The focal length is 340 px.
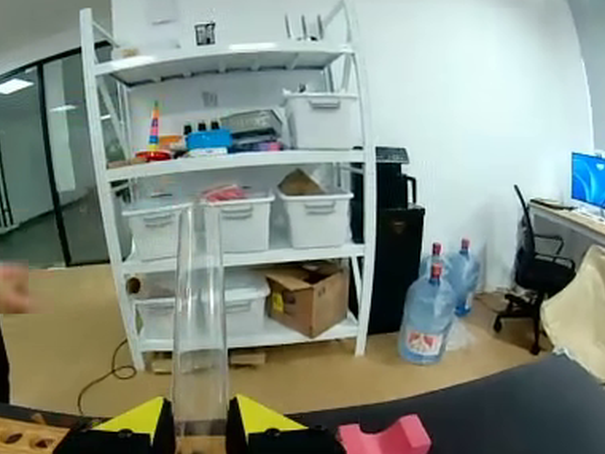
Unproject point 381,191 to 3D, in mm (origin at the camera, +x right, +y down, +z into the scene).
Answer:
(437, -197, 1813)

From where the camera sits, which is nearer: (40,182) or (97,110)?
(97,110)

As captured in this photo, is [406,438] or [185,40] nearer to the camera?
[406,438]

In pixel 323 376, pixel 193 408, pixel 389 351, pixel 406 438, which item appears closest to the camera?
pixel 193 408

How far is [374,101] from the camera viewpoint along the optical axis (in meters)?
1.88

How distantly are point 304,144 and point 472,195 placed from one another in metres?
1.41

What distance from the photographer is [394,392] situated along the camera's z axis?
135.9 cm

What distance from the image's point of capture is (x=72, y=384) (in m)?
1.26

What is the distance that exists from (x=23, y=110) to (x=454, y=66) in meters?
3.82

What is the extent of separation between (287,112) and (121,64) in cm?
74.4

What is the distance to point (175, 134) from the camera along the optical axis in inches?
66.46

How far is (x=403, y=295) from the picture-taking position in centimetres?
180.5

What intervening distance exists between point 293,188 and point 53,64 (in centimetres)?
286.4

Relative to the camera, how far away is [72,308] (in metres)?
2.03

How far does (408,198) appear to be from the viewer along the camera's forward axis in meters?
1.86

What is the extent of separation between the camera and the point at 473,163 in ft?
6.80

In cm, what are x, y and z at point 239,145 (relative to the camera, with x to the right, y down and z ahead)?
(-25.5, -35.2, 140.3)
